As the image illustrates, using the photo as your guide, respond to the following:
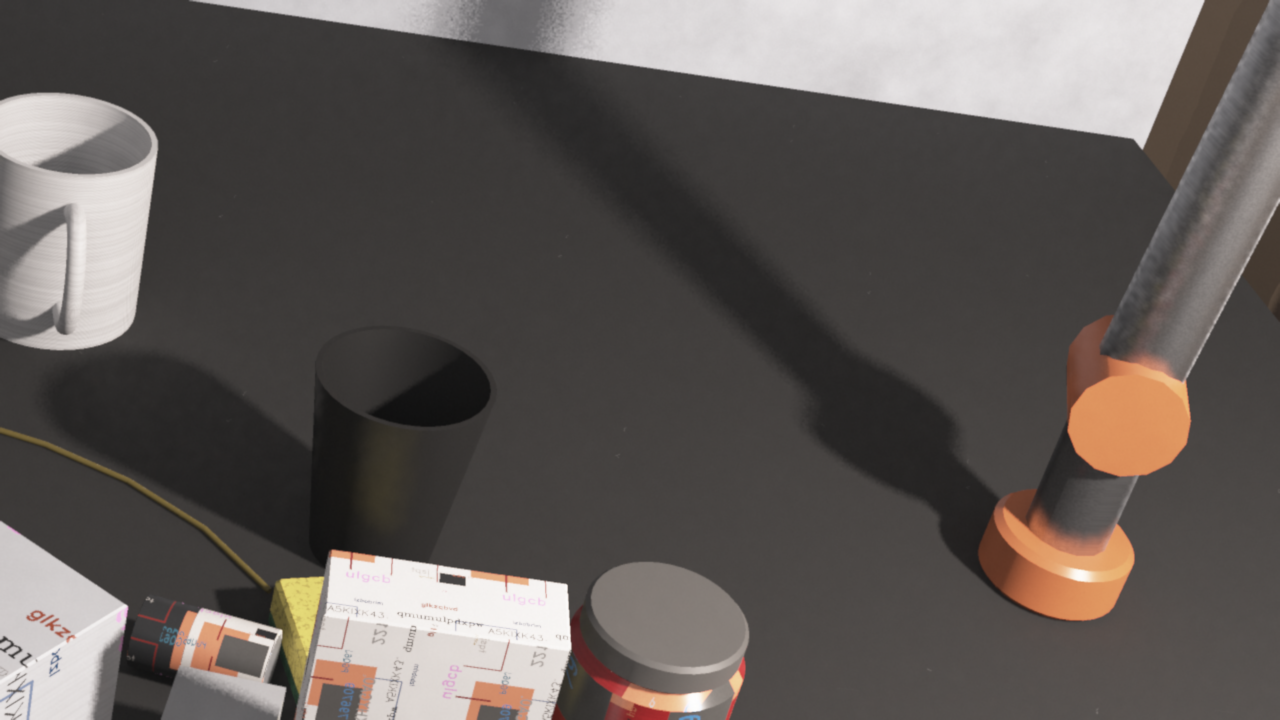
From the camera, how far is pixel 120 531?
100.3 centimetres

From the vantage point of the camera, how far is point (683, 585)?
2.945ft

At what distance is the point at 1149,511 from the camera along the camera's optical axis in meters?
1.249

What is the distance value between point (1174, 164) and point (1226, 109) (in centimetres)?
248.3

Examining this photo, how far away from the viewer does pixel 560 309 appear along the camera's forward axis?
1.280m

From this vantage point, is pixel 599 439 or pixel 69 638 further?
pixel 599 439

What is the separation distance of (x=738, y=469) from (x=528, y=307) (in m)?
0.182

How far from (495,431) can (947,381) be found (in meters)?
0.326

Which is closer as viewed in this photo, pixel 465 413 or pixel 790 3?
pixel 465 413

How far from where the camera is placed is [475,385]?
1.013m

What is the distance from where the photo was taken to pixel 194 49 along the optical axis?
1457 millimetres

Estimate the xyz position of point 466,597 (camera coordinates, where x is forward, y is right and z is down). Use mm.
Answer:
(759, -64, 87)

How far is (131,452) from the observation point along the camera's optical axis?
105.7 centimetres

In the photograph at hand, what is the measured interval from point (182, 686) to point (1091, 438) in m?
0.485

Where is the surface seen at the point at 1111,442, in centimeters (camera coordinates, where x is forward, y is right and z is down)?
(107.5, 24.5, 4.3)

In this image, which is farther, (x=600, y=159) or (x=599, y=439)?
(x=600, y=159)

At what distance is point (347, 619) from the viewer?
0.735 m
